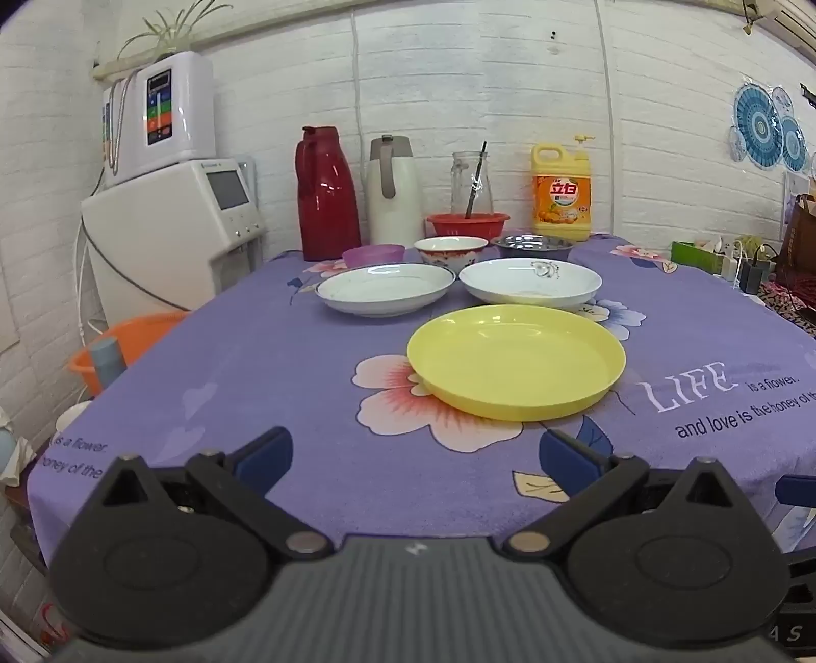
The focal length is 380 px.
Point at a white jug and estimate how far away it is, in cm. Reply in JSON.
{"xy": [392, 180], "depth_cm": 70.3}
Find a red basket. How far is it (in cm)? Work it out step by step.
Pixel: (485, 226)
Edges: (434, 227), (503, 226)
Size in pixels = sqrt((503 - 434)^2 + (227 - 226)^2) = 69 px
Actual size ≈ 14.5 cm
Distance from the camera = focal length * actual size / size in pixels = 380 * 14.5 / 69 = 79.9 cm
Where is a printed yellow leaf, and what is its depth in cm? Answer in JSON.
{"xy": [539, 486], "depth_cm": 18.4}
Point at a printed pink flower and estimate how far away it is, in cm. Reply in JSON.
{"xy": [403, 406], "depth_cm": 26.7}
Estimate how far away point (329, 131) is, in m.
0.710
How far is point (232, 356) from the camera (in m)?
0.360
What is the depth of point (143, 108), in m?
0.570
